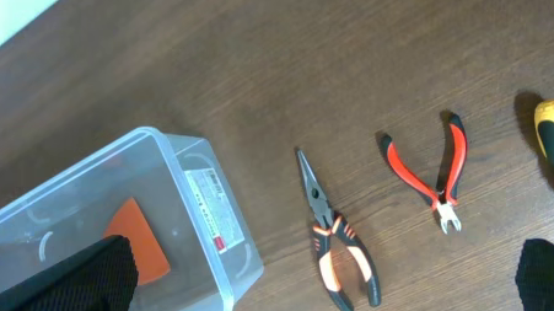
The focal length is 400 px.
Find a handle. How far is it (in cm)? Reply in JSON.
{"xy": [398, 167], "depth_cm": 37.9}
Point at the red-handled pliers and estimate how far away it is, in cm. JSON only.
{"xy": [442, 198], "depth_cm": 37.2}
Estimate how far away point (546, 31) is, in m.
0.36
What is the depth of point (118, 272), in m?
0.09
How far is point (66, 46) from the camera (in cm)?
50.6
